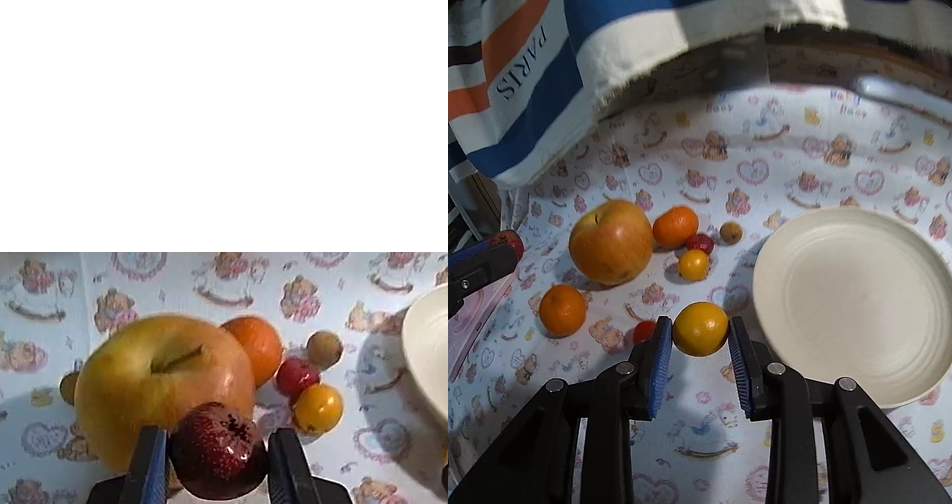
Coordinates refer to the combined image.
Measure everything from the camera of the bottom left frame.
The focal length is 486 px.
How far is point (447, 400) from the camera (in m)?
0.276
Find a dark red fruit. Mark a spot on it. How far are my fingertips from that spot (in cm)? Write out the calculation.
Where the fingertips would meet: pixel (211, 440), depth ≈ 13.1 cm
Dark red fruit: pixel (220, 449), depth ≈ 11.3 cm
Forward = object depth - fingertip depth = 11.3 - 13.1 = -1.8 cm
Right of the fingertips ≈ 0.2 cm
Down from the fingertips ≈ -0.2 cm
Straight-line distance = √(forward² + right² + down²) = √((-1.8)² + 0.2² + (-0.2)²) = 1.8 cm
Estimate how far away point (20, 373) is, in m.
0.308
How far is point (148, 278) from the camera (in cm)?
32.4
